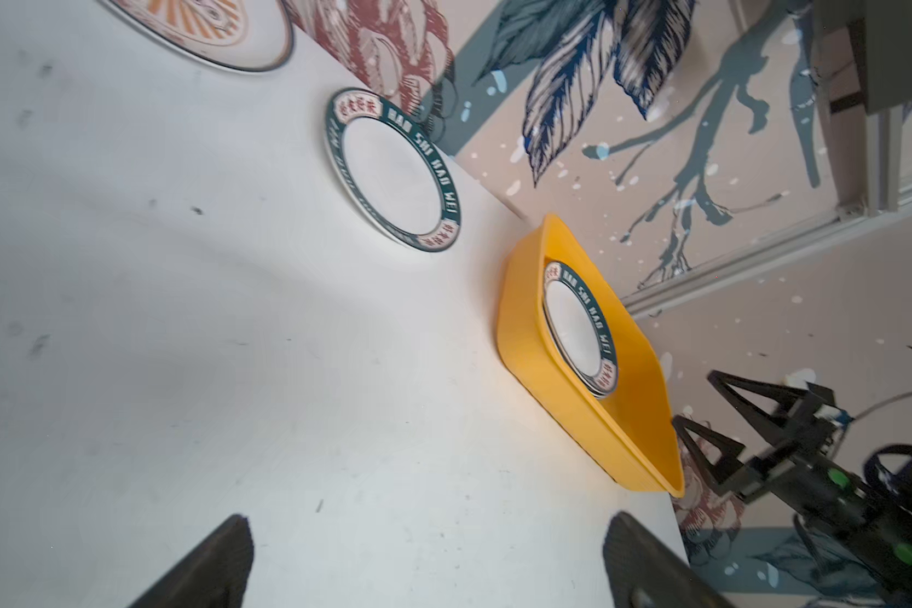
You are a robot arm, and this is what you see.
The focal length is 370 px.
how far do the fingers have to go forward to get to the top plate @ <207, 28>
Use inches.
around 11.5 in
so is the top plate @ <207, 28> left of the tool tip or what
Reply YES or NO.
YES
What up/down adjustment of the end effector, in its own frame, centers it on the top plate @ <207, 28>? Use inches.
5.9 in up
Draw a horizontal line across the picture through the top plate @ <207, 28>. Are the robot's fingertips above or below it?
below
